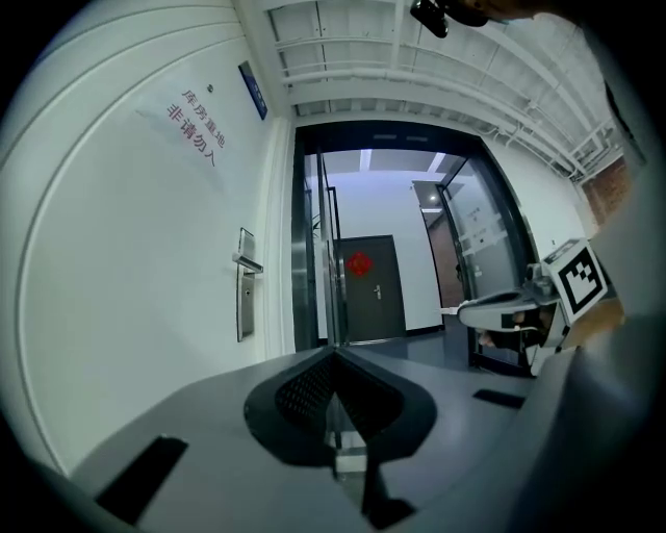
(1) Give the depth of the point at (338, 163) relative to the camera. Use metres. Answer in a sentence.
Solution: The estimated depth of the point at (338, 163) from the camera is 3.61 metres.
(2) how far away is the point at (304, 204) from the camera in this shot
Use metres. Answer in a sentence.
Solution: The photo places the point at (304, 204) at a depth of 0.90 metres.
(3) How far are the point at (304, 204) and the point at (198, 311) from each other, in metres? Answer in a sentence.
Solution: The distance from the point at (304, 204) to the point at (198, 311) is 0.80 metres.
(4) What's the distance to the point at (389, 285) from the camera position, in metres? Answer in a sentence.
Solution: The photo places the point at (389, 285) at a depth of 3.37 metres.
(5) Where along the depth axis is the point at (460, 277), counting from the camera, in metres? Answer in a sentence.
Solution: The photo places the point at (460, 277) at a depth of 1.54 metres.
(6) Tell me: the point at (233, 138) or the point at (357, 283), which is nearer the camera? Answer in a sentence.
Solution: From the camera's viewpoint, the closer of the point at (233, 138) and the point at (357, 283) is the point at (233, 138).
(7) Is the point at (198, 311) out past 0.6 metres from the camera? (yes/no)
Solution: No
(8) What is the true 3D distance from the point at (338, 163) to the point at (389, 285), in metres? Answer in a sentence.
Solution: In the real scene, the point at (338, 163) and the point at (389, 285) are separated by 3.28 metres, point to point.
